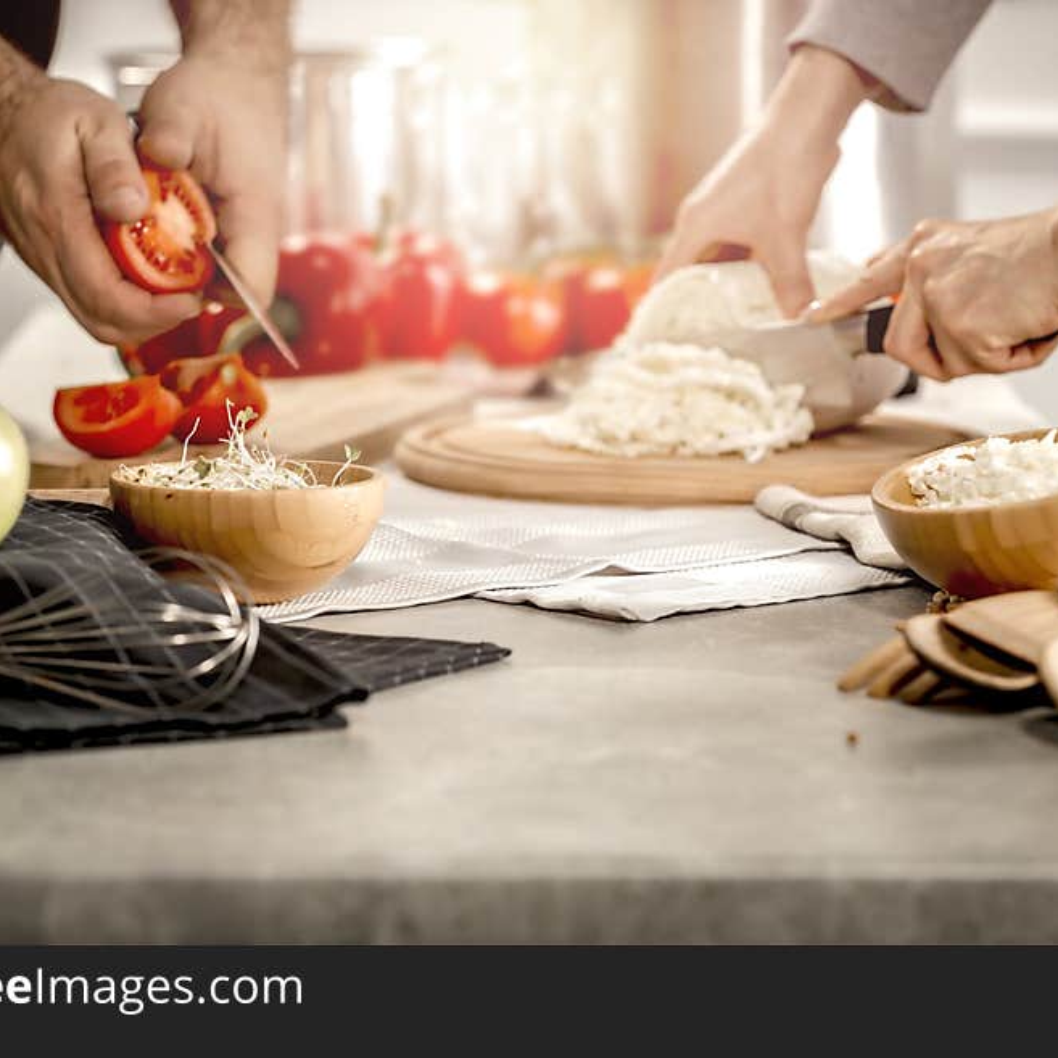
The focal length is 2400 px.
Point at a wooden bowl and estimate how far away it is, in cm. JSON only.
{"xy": [1018, 524], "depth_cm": 104.6}
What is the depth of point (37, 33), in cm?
157.5
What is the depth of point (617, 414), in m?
1.481
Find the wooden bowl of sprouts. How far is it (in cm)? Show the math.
Position in the image: (256, 512)
Edge pixels: (111, 493), (376, 525)
Apparent size = √((376 − 111)² + (525 − 493)²) = 267 px
Physical size ≈ 12.2 cm
Distance from the camera = focal length × physical size / apparent size = 2400 × 12.2 / 267 = 109.7 cm
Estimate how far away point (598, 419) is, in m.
1.491
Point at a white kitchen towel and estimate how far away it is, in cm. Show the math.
Position in the image: (530, 548)
Edge pixels: (260, 611), (834, 543)
Apparent size = √((834 − 260)² + (611 − 543)²) = 578 px
Physical size ≈ 30.2 cm
Distance from the camera = focal length × physical size / apparent size = 2400 × 30.2 / 578 = 125.4 cm
